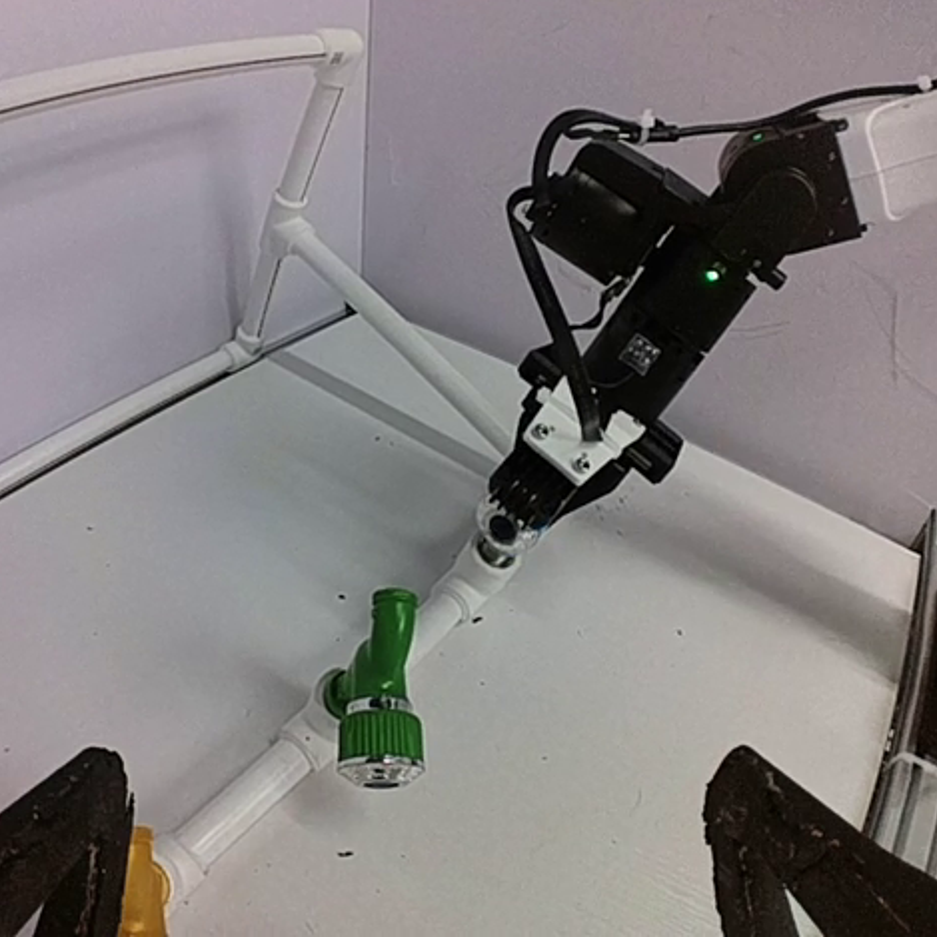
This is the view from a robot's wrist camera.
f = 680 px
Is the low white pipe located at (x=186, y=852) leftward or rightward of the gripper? Left.
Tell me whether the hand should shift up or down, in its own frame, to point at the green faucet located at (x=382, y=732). Down.
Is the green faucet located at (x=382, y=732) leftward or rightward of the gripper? Left.
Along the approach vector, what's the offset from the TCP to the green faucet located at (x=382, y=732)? Approximately 0.130 metres.
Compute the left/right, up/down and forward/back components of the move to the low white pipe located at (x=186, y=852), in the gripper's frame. Left: 0.123 metres, down: 0.228 metres, forward: 0.112 metres.
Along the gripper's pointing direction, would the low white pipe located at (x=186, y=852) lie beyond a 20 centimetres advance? Nope.
